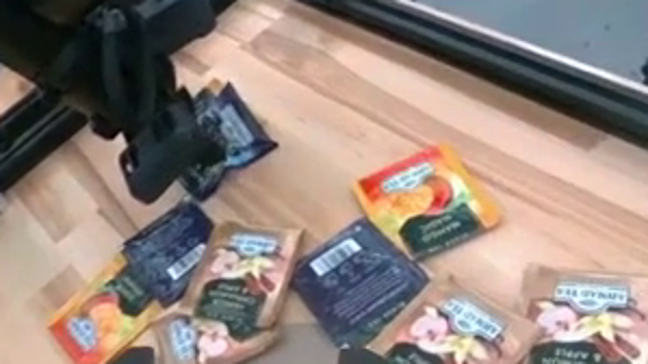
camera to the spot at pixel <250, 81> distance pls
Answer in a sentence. It's 58.0 cm away.
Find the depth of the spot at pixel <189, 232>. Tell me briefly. Maybe 48.1 cm.
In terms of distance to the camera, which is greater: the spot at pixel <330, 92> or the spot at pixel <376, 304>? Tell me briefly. Probably the spot at pixel <330, 92>.
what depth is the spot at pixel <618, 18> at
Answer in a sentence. Its depth is about 172.9 cm.
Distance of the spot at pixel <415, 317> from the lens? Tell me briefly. 39.5 cm from the camera.
